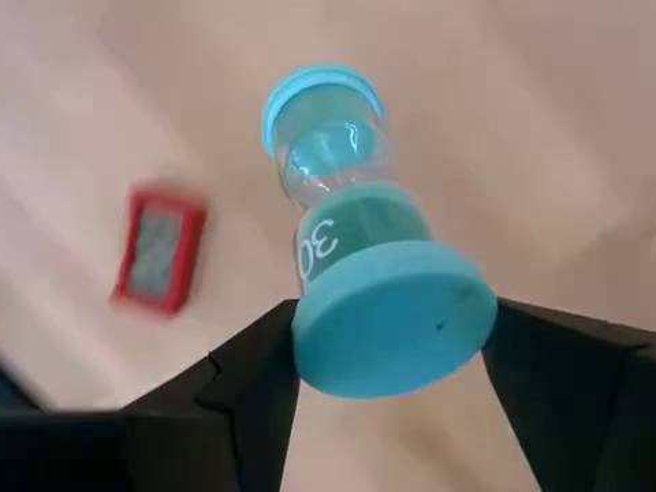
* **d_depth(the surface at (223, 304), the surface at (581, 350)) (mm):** 174
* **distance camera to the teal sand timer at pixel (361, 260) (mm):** 85
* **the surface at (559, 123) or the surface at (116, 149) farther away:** surface at (116, 149)
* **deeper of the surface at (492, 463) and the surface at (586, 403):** surface at (492, 463)
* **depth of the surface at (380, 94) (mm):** 199
